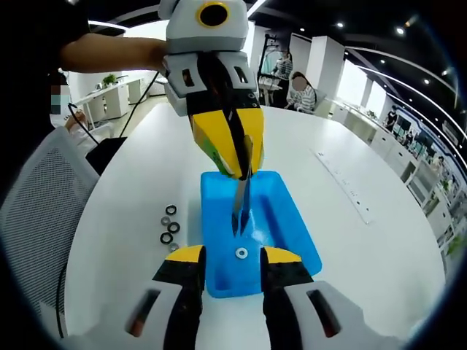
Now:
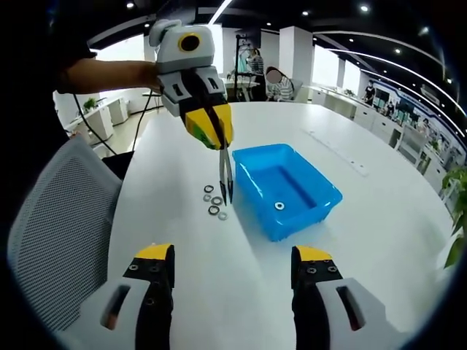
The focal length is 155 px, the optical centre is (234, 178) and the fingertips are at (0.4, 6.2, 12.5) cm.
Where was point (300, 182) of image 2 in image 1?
[281, 225]
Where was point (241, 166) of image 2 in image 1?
[204, 191]
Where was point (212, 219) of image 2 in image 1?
[161, 249]
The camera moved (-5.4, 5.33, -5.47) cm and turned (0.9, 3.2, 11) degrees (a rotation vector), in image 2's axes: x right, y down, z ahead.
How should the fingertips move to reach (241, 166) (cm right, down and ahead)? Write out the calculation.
Match in image 1: (204, 191)
Lens distortion: small
Without the rotation = (204, 191) rotated by (-0.9, -3.2, -11) degrees = (198, 200)
Disparity in x = 198 - 241 = -43 px
Pixels from centre = 198 - 234 = -36 px
Depth = (focal length * move right - pixels from centre * move ahead) / disparity = (155 * (-5.4) - (-36) * (-5.47)) / (-43) = (-837 - 196.92) / (-43) = -1033.92 / (-43) = 24.0 cm
Right of the camera = (x - centre x) * depth / focal length = (241 - 234) * 24.0 / 155 = 1.1 cm
Down from the camera = (y - centre y) * depth / focal length = (166 - 178) * 24.0 / 155 = -1.9 cm
From the fingertips = (right, down, depth) - fingertips = (1.1, -1.9, 24.0) - (0.4, 6.2, 12.5) = (0.7, -8.1, 11.5) cm
Is that point where the fingertips would close? no
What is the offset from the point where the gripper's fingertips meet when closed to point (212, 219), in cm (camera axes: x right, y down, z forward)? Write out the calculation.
Match in image 1: (161, 249)
Lens distortion: too large to triangulate
Depth: about 22.4 cm
Right of the camera: about -3.3 cm
Down from the camera: about 6.2 cm
From the fingertips = (right, down, depth) - fingertips = (-3.3, 6.2, 22.4) - (0.4, 6.2, 12.5) = (-3.7, 0.0, 9.9) cm
Is that point where the fingertips would close? no
